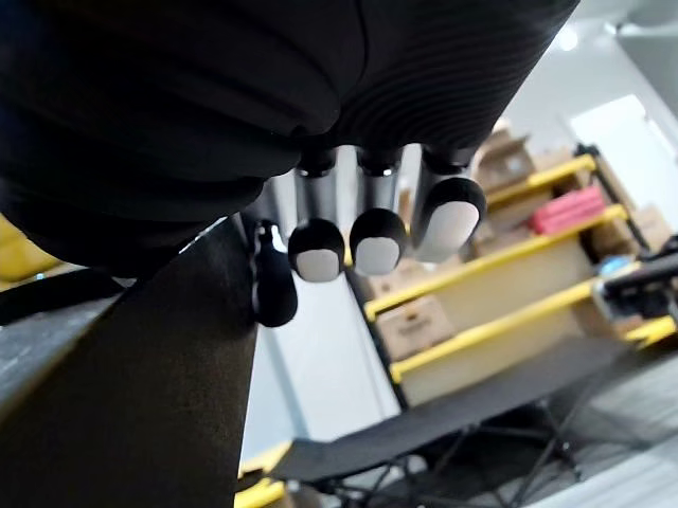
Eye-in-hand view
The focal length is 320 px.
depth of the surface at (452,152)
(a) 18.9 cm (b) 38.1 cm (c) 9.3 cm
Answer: (c)
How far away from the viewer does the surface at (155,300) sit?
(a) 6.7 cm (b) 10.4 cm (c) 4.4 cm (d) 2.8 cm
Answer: (a)
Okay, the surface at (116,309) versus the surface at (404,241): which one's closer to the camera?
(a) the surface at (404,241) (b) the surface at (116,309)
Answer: (b)
